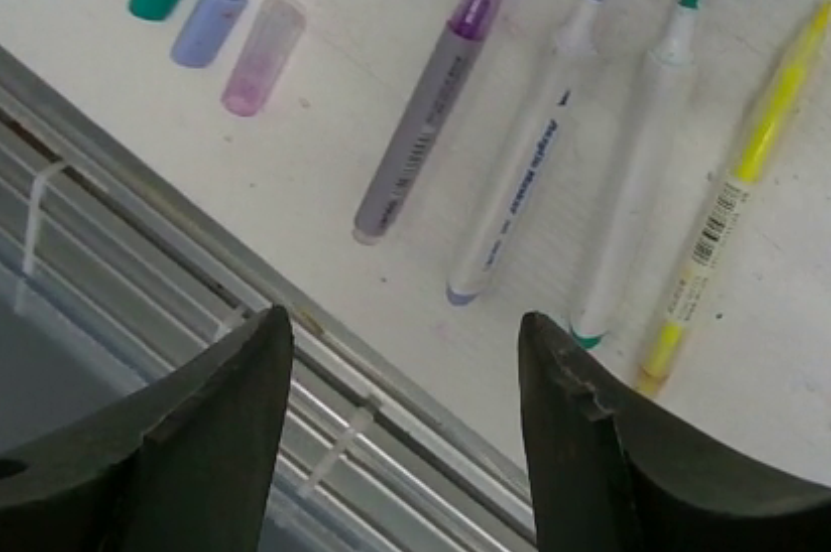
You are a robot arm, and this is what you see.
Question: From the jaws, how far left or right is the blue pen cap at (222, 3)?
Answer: 5.9 cm left

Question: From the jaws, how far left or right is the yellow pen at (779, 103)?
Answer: 8.7 cm right

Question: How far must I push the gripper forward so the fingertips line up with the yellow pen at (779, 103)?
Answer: 6.3 cm

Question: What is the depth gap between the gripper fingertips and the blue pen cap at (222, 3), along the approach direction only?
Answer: 12.5 cm

